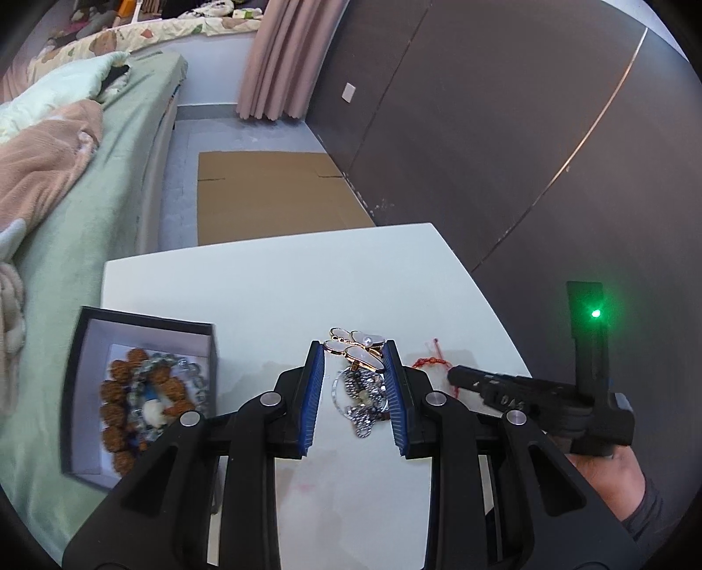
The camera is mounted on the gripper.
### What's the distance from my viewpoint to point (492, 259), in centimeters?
The distance from the camera to point (492, 259) is 68.7 cm.

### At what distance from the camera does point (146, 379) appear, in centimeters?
In this image, the depth of point (146, 379) is roughly 13.6 cm.

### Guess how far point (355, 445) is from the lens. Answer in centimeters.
In this image, the depth of point (355, 445) is roughly 19.0 cm.

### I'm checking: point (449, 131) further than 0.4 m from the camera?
Yes.

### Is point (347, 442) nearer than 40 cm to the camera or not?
Yes.

